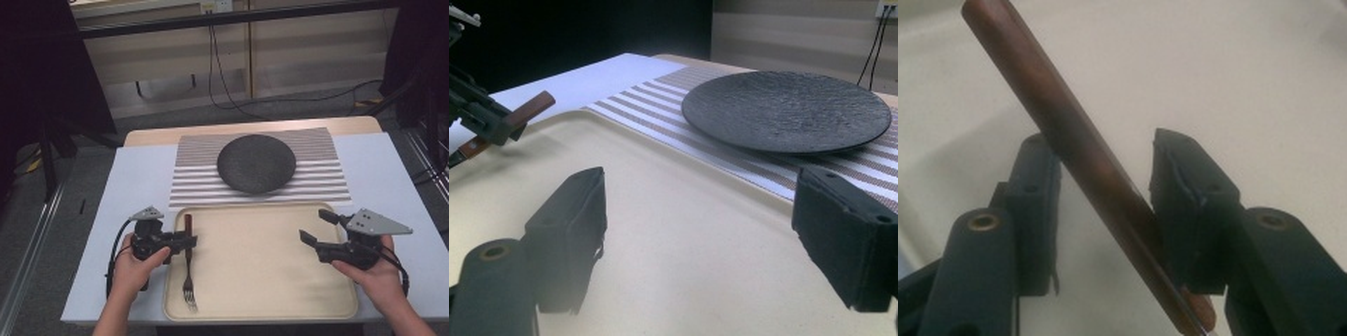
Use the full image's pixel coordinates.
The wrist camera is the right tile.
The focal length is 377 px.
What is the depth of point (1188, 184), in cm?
7.6
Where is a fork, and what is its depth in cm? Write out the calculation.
Position in the image: (1084, 157)
Edge pixels: (1072, 175), (1111, 149)
Size in the image = √((1111 - 1072)² + (175 - 149)²) = 47 px
Real size ≈ 1.1 cm
Distance from the camera = focal length × real size / size in the image = 377 × 1.1 / 47 = 8.8 cm
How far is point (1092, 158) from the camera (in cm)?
8.5
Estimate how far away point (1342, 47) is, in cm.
27.1
